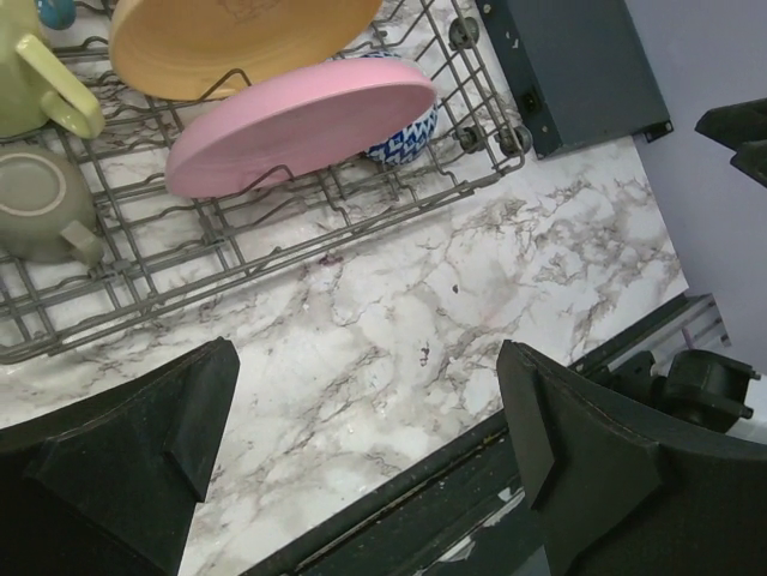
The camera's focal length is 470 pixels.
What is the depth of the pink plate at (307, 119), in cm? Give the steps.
Actual size ~ 16.9 cm
Edge pixels: (166, 166), (428, 79)
Size in pixels = sqrt((428 - 166)**2 + (166 - 79)**2) = 276 px
Depth = focal length * actual size / size in pixels = 470 * 16.9 / 276 = 28.8 cm
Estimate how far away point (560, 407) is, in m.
0.102
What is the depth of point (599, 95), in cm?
64.3
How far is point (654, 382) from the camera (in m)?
0.559
